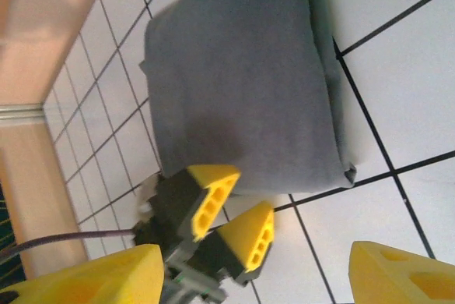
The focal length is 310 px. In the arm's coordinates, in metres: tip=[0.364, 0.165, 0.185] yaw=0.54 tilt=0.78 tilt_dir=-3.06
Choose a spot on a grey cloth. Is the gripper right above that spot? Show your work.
Grey cloth: pixel (241, 90)
Going straight down, the gripper lands at: (412, 163)
Error right in the image ≈ -0.133 m
Error up in the image ≈ 0.056 m
Image right, in the arm's axes = (cos(yaw), sin(yaw)) = (cos(0.54), sin(0.54)) = (0.858, 0.514)
Image up, in the arm's axes = (-sin(yaw), cos(yaw)) = (-0.514, 0.858)
Move = error right × image right + error up × image up = -0.133 × (0.858, 0.514) + 0.056 × (-0.514, 0.858) = (-0.143, -0.020) m
Goal = tip + move = (0.364, 0.165) + (-0.143, -0.020) = (0.221, 0.145) m
Distance to move = √((-0.143)² + (-0.020)²) = 0.144 m
Lined up (within 0.02 m)? 0.144 ≥ 0.02, so no
